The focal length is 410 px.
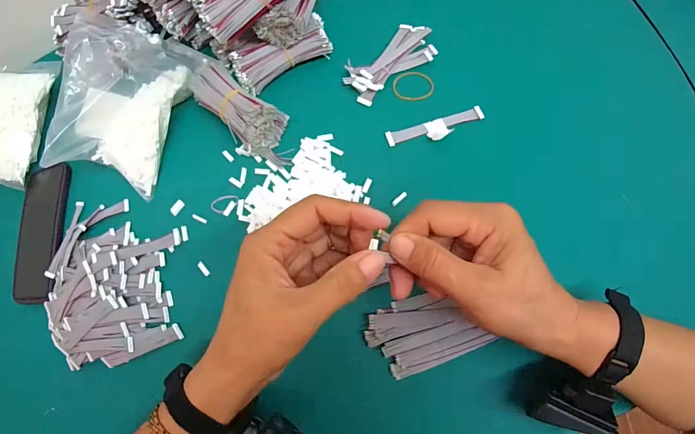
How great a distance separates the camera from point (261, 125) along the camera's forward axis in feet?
1.090

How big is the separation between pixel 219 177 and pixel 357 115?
136mm

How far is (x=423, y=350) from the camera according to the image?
28.0cm

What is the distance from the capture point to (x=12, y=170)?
14.49 inches

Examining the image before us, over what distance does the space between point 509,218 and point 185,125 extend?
1.028 feet

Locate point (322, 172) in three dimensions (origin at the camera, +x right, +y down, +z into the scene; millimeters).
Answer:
(-21, -37, 342)

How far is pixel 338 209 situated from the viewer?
0.232 m

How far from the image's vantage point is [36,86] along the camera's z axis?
0.381m

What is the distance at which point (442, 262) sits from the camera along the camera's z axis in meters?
0.212

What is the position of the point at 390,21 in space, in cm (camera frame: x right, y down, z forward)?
(4.6, -20.3, 38.6)

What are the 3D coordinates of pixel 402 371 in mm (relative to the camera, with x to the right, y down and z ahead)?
(40, 112, 279)

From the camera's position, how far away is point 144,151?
0.344m

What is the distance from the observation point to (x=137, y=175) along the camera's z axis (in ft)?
1.155

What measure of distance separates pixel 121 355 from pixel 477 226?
12.02 inches

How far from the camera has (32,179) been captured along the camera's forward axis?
40.3cm
